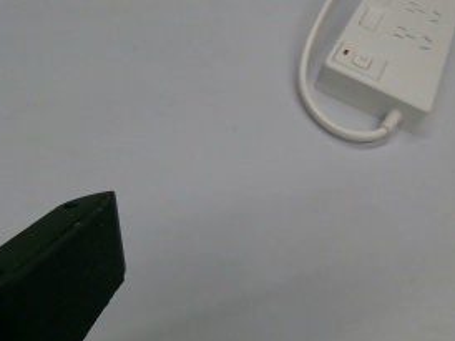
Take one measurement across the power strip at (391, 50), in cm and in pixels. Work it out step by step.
Real size ≈ 8.5 cm
Edge pixels: (341, 35), (443, 66)
Size in pixels = sqrt((443 - 341)^2 + (66 - 35)^2) = 107 px
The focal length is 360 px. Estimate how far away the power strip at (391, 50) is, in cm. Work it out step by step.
Depth = focal length * real size / size in pixels = 360 * 8.5 / 107 = 28.6 cm
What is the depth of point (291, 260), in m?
0.210
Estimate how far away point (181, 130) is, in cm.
24.2
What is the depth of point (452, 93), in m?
0.306
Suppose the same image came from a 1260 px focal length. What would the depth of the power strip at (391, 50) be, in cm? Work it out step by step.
Depth = focal length * real size / size in pixels = 1260 * 8.5 / 107 = 100.1 cm
